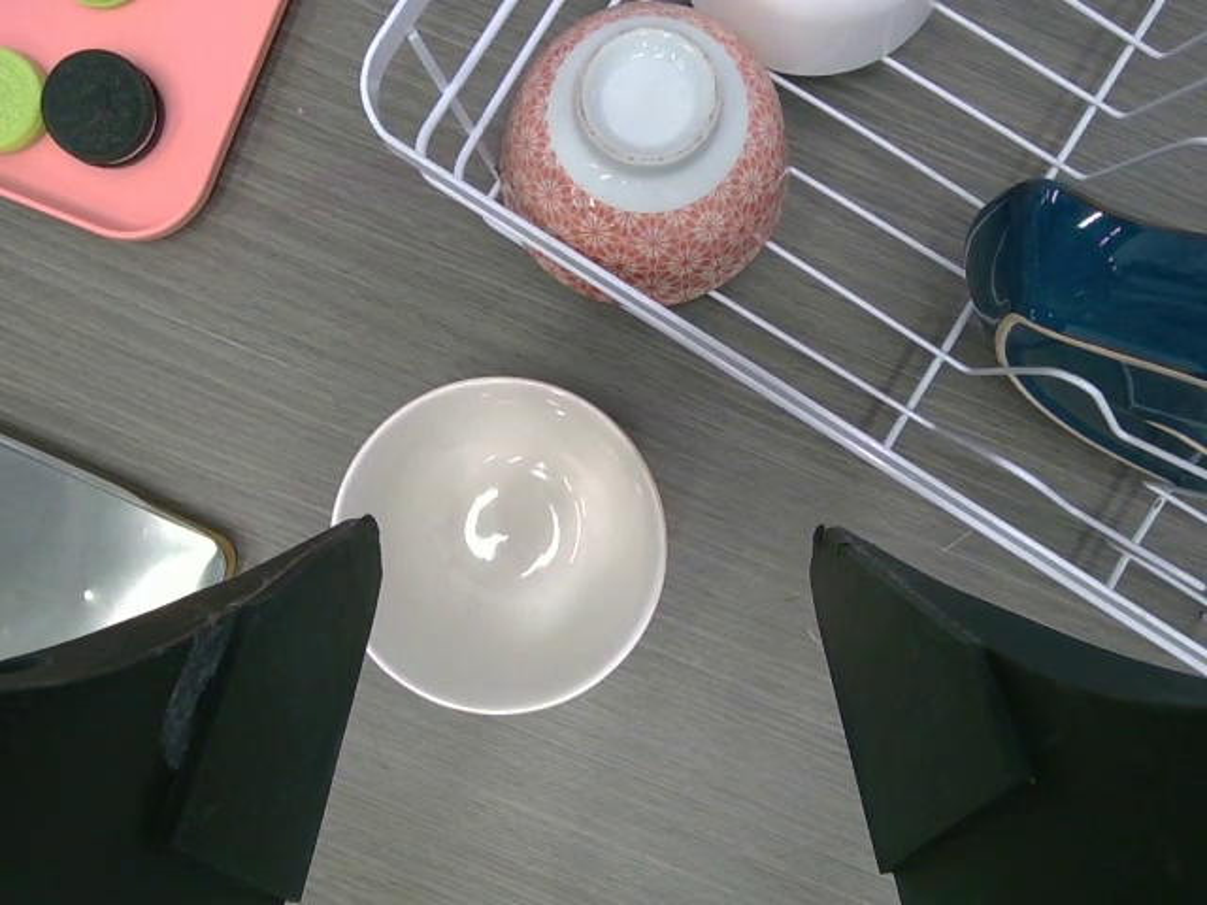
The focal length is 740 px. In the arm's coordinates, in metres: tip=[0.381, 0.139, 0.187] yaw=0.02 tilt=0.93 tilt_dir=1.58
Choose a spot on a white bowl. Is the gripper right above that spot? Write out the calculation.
White bowl: pixel (513, 500)
Spot straight below the gripper: (594, 518)
Offset right in the picture ≈ -0.034 m
Offset up in the picture ≈ 0.007 m
Picture right, in the arm's axes = (cos(yaw), sin(yaw)) = (cos(0.02), sin(0.02)) = (1.000, 0.020)
Picture up, in the arm's axes = (-sin(yaw), cos(yaw)) = (-0.020, 1.000)
Move = offset right × picture right + offset up × picture up = -0.034 × (1.000, 0.020) + 0.007 × (-0.020, 1.000) = (-0.034, 0.006) m
Target = tip + move = (0.381, 0.139) + (-0.034, 0.006) = (0.347, 0.145) m
Distance to move = √((-0.034)² + 0.006²) = 0.035 m
Lined up (within 0.02 m)? 0.035 ≥ 0.02, so no
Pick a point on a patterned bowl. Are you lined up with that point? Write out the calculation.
Patterned bowl: pixel (644, 146)
Spot straight below the gripper: (594, 518)
Offset right in the picture ≈ 0.016 m
Offset up in the picture ≈ 0.126 m
Picture right, in the arm's axes = (cos(yaw), sin(yaw)) = (cos(0.02), sin(0.02)) = (1.000, 0.020)
Picture up, in the arm's axes = (-sin(yaw), cos(yaw)) = (-0.020, 1.000)
Move = offset right × picture right + offset up × picture up = 0.016 × (1.000, 0.020) + 0.126 × (-0.020, 1.000) = (0.013, 0.126) m
Target = tip + move = (0.381, 0.139) + (0.013, 0.126) = (0.394, 0.265) m
Distance to move = √(0.013² + 0.126²) = 0.127 m
Lined up (within 0.02 m)? 0.127 ≥ 0.02, so no
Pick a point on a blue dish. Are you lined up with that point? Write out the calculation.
Blue dish: pixel (1091, 293)
Spot straight below the gripper: (594, 518)
Offset right in the picture ≈ 0.139 m
Offset up in the picture ≈ 0.067 m
Picture right, in the arm's axes = (cos(yaw), sin(yaw)) = (cos(0.02), sin(0.02)) = (1.000, 0.020)
Picture up, in the arm's axes = (-sin(yaw), cos(yaw)) = (-0.020, 1.000)
Move = offset right × picture right + offset up × picture up = 0.139 × (1.000, 0.020) + 0.067 × (-0.020, 1.000) = (0.138, 0.070) m
Target = tip + move = (0.381, 0.139) + (0.138, 0.070) = (0.519, 0.209) m
Distance to move = √(0.138² + 0.070²) = 0.155 m
Lined up (within 0.02 m)? 0.155 ≥ 0.02, so no
